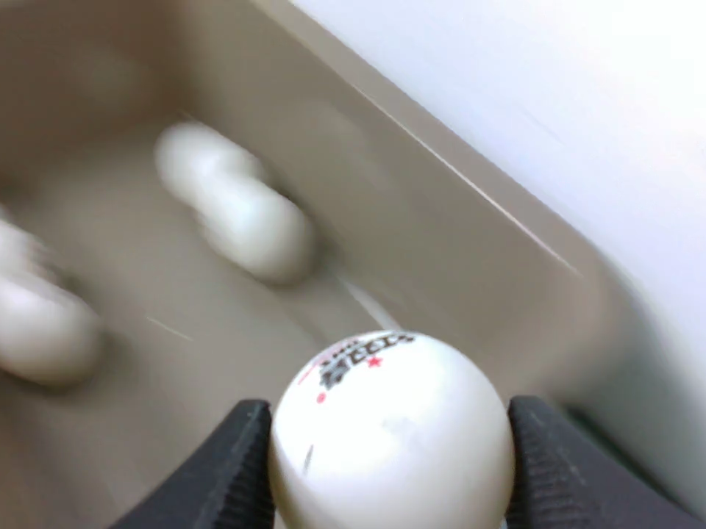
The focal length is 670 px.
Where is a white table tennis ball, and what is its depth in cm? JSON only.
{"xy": [390, 458], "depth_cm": 9.0}
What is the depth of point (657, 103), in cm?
16.1
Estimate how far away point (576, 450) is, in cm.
9.5
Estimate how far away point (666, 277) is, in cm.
18.8
